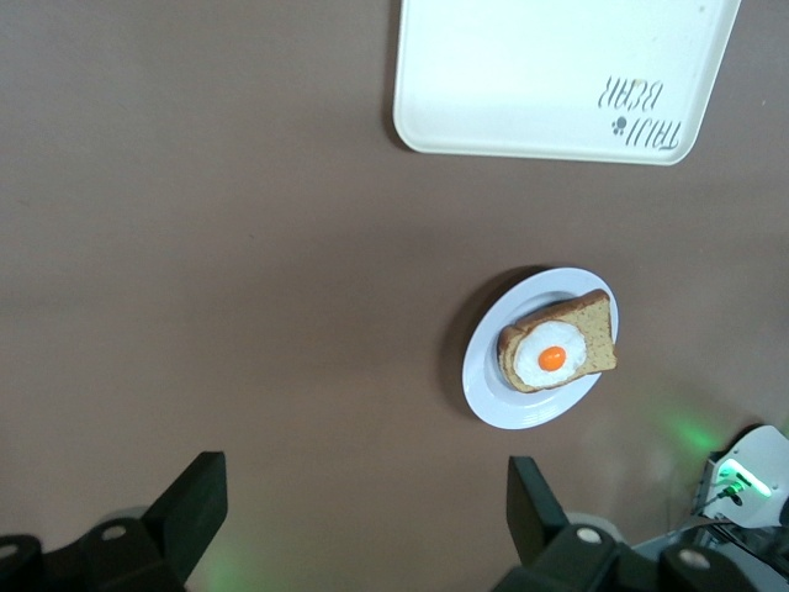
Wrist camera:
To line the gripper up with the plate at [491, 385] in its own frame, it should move 12 cm to the right and 8 cm down.
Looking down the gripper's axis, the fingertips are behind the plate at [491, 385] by 41 cm.
